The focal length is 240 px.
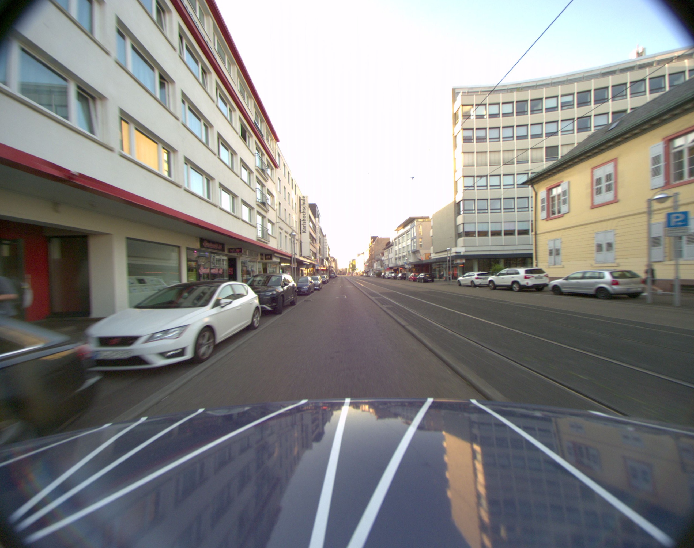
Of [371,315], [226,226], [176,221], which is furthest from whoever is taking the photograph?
[226,226]

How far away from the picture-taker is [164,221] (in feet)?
23.8

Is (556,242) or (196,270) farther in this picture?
(556,242)

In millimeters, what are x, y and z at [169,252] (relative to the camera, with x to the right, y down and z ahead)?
(-7444, -991, 10167)

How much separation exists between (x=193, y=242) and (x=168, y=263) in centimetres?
141

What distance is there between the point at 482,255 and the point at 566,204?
14.5m

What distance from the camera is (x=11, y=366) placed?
194 centimetres

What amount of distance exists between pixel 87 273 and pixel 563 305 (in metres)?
19.0

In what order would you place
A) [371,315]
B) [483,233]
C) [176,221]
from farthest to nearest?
[483,233] > [371,315] > [176,221]

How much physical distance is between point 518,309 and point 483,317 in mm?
2639

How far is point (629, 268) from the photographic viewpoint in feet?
45.6

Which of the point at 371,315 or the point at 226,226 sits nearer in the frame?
the point at 371,315

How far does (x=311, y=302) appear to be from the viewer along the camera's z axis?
48.4 feet

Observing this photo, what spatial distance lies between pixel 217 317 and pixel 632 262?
20.7 metres

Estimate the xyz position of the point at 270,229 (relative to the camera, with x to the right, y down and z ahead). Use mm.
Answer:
(-8128, -4891, 25262)

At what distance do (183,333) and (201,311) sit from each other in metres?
0.83

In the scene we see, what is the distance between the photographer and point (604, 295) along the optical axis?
1169cm

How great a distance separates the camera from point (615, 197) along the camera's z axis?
14.5m

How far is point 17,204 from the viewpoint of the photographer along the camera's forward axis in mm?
5080

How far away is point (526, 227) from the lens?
32.7 meters

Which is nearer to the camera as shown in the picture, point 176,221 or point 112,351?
point 112,351

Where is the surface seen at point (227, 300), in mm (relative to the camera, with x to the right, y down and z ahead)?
(-2854, 561, 5771)

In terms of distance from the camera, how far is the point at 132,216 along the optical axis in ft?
22.3
